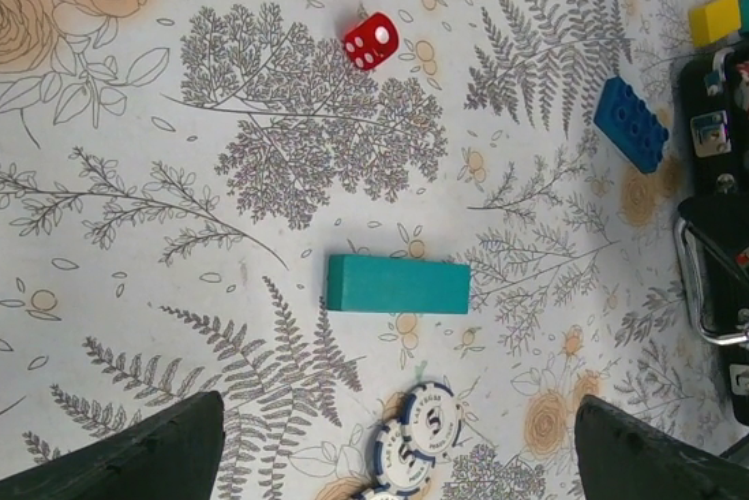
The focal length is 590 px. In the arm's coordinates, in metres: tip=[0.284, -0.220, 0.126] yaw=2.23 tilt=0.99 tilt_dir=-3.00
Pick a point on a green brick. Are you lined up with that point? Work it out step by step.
Green brick: pixel (381, 284)
Going straight down, the gripper lands at: (228, 362)
Error right in the image ≈ 0.067 m
Error up in the image ≈ 0.032 m
Image right, in the arm's axes = (cos(yaw), sin(yaw)) = (cos(2.23), sin(2.23)) = (-0.612, 0.790)
Image up, in the arm's axes = (-sin(yaw), cos(yaw)) = (-0.790, -0.612)
Move = error right × image right + error up × image up = 0.067 × (-0.612, 0.790) + 0.032 × (-0.790, -0.612) = (-0.066, 0.033) m
Target = tip + move = (0.284, -0.220) + (-0.066, 0.033) = (0.218, -0.187) m
Length of the move = √((-0.066)² + 0.033²) = 0.074 m
Lined up (within 0.02 m)? 0.074 ≥ 0.02, so no
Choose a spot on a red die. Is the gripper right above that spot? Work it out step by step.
Red die: pixel (373, 38)
Going straight down, the gripper lands at: (228, 362)
Error right in the image ≈ 0.057 m
Error up in the image ≈ 0.138 m
Image right, in the arm's axes = (cos(yaw), sin(yaw)) = (cos(2.23), sin(2.23)) = (-0.612, 0.790)
Image up, in the arm's axes = (-sin(yaw), cos(yaw)) = (-0.790, -0.612)
Move = error right × image right + error up × image up = 0.057 × (-0.612, 0.790) + 0.138 × (-0.790, -0.612) = (-0.144, -0.039) m
Target = tip + move = (0.284, -0.220) + (-0.144, -0.039) = (0.140, -0.259) m
Length of the move = √((-0.144)² + (-0.039)²) = 0.149 m
Lined up (within 0.02 m)? 0.149 ≥ 0.02, so no
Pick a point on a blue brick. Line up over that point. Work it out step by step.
Blue brick: pixel (626, 120)
Going straight down, the gripper lands at: (228, 362)
Error right in the image ≈ 0.254 m
Error up in the image ≈ 0.140 m
Image right, in the arm's axes = (cos(yaw), sin(yaw)) = (cos(2.23), sin(2.23)) = (-0.612, 0.790)
Image up, in the arm's axes = (-sin(yaw), cos(yaw)) = (-0.790, -0.612)
Move = error right × image right + error up × image up = 0.254 × (-0.612, 0.790) + 0.140 × (-0.790, -0.612) = (-0.266, 0.115) m
Target = tip + move = (0.284, -0.220) + (-0.266, 0.115) = (0.018, -0.105) m
Length of the move = √((-0.266)² + 0.115²) = 0.290 m
Already lined up (within 0.02 m)? 0.290 ≥ 0.02, so no
